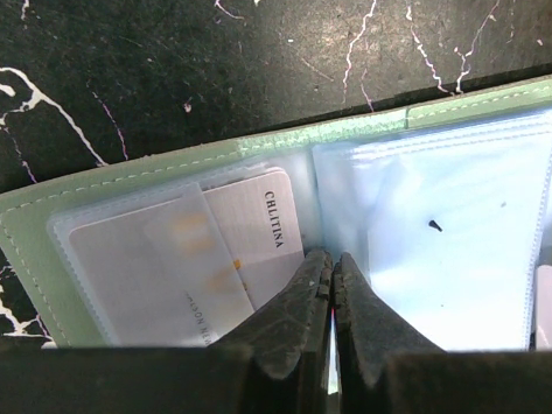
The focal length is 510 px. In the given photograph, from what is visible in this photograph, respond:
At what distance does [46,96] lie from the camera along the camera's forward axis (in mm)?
114

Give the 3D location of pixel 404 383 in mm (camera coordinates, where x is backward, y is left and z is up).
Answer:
(-32, -8, -11)

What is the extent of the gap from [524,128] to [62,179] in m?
0.118

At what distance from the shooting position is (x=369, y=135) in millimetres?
127

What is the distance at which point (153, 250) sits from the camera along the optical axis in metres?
0.133

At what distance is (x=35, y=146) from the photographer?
0.394ft

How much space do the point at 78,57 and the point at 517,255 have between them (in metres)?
0.131

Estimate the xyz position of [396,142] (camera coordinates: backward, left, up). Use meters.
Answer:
(-0.125, -0.031, 0.016)

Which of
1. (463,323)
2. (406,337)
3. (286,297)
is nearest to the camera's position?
(406,337)

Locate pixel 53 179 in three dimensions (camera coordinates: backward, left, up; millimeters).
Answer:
(-125, 51, 7)

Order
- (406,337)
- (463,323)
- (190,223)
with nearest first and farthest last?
(406,337) → (190,223) → (463,323)

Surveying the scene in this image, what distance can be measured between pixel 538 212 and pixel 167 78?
111 mm

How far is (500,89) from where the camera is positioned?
126 millimetres

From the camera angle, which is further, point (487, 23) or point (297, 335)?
point (487, 23)

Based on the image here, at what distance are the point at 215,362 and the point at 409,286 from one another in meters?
0.123

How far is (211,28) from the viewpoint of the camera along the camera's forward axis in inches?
4.39

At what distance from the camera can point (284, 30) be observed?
0.114 metres

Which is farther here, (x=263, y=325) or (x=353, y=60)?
(x=353, y=60)

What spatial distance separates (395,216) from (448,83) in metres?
0.038

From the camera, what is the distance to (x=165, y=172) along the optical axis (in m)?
0.126

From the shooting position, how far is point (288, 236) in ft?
0.452

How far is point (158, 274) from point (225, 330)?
0.026 metres

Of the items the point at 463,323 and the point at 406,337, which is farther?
the point at 463,323
